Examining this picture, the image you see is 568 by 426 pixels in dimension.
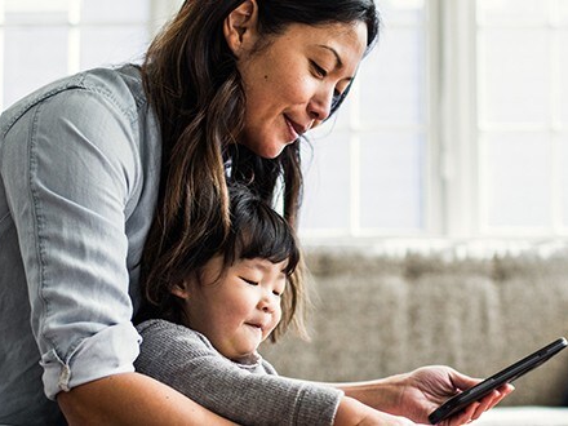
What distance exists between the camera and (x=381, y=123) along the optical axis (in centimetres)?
368

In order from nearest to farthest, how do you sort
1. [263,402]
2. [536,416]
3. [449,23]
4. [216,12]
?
[263,402] → [216,12] → [536,416] → [449,23]

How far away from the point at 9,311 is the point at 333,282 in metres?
1.90

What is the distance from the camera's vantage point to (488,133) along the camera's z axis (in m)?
3.65

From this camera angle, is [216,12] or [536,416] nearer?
[216,12]

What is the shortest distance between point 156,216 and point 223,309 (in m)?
0.19

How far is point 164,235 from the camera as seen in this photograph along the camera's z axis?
1.29 metres

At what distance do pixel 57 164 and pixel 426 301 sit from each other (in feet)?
6.58

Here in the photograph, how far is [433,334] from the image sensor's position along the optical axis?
9.75 feet

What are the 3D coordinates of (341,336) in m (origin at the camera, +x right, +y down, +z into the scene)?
(0.15, 0.33, 2.98)

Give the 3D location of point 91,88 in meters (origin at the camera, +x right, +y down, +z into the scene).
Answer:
(-0.20, -0.13, 1.20)

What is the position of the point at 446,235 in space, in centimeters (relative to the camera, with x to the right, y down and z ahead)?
(53, 7, 362)

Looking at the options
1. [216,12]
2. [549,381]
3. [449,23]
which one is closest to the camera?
[216,12]

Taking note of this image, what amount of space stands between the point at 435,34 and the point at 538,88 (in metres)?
0.39

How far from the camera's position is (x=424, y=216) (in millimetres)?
3667

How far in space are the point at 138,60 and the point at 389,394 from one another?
0.56 m

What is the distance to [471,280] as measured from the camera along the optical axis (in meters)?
3.02

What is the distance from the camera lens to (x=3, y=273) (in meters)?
1.18

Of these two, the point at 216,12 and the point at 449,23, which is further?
the point at 449,23

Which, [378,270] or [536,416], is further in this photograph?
[378,270]

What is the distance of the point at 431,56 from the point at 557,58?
0.42m

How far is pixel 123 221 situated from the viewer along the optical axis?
1137 millimetres

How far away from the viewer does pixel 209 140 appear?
4.20 feet
